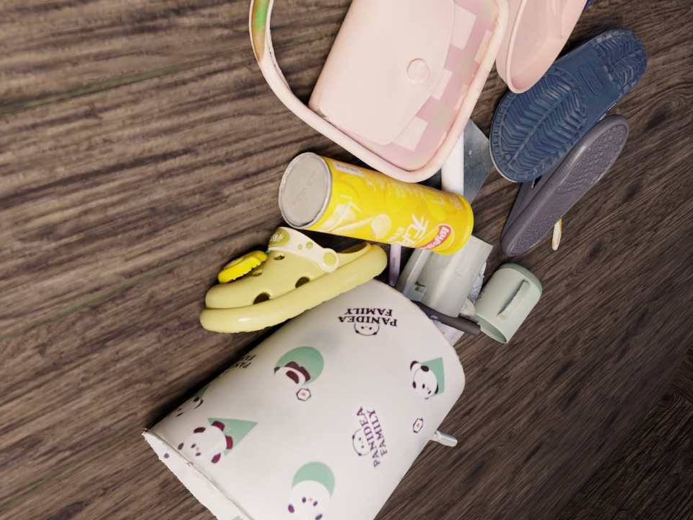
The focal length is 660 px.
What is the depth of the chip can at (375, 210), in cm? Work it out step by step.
Opposite edges: (280, 183), (470, 238)
Physical size across the view ≈ 19.9 cm
Size in the image = √((470 - 280)² + (238 - 183)²) = 198 px
Distance from the camera = focal length · physical size / size in the image = 660 · 19.9 / 198 = 66.3 cm
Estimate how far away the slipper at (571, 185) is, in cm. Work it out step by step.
Opposite edges: (626, 118), (502, 249)
Physical size across the view ≈ 26.2 cm
Size in the image = √((626 - 502)² + (249 - 118)²) = 180 px
Distance from the camera = focal length · physical size / size in the image = 660 · 26.2 / 180 = 96.1 cm
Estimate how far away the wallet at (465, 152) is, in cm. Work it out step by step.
Opposite edges: (472, 120), (425, 185)
Physical size across the view ≈ 9.9 cm
Size in the image = √((472 - 425)² + (185 - 120)²) = 80 px
Distance from the camera = focal length · physical size / size in the image = 660 · 9.9 / 80 = 81.7 cm
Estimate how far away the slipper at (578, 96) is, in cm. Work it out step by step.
Opposite edges: (492, 160), (638, 38)
Physical size across the view ≈ 24.3 cm
Size in the image = √((638 - 492)² + (160 - 38)²) = 190 px
Distance from the camera = focal length · physical size / size in the image = 660 · 24.3 / 190 = 84.4 cm
